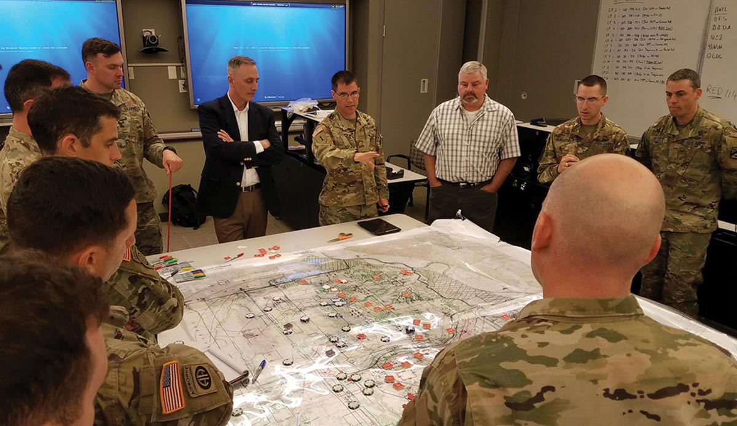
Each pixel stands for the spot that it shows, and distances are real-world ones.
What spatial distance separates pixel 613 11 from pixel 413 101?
215 centimetres

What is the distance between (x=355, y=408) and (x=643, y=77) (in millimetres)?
4185

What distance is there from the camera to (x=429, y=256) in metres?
2.32

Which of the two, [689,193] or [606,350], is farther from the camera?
[689,193]

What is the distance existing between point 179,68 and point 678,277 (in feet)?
14.1

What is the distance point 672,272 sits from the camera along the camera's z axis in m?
3.00

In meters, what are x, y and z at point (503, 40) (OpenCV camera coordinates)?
(1.50, -1.92, 5.83)

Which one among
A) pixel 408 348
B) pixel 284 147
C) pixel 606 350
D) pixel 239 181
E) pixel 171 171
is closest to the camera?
pixel 606 350

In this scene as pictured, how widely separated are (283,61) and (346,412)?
14.4 feet

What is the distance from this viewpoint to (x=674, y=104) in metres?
2.86

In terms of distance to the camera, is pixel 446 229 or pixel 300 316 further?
pixel 446 229

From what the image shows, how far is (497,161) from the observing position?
3.30 m

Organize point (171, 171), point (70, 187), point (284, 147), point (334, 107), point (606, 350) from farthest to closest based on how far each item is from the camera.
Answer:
point (334, 107) > point (284, 147) > point (171, 171) > point (70, 187) > point (606, 350)

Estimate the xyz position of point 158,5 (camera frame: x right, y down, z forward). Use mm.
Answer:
(-1834, -1809, 4570)

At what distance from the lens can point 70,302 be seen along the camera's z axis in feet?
2.11

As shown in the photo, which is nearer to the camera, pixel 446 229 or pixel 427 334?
pixel 427 334

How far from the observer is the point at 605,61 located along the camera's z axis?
471 cm

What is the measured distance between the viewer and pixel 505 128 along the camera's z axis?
3225 mm

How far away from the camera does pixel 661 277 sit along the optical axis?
317 centimetres

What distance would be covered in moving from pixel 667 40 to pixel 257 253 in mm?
3800

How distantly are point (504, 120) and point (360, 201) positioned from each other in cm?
103

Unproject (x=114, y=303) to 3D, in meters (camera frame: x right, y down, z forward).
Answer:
(-0.65, 0.23, 1.33)

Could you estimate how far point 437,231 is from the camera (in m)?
2.60
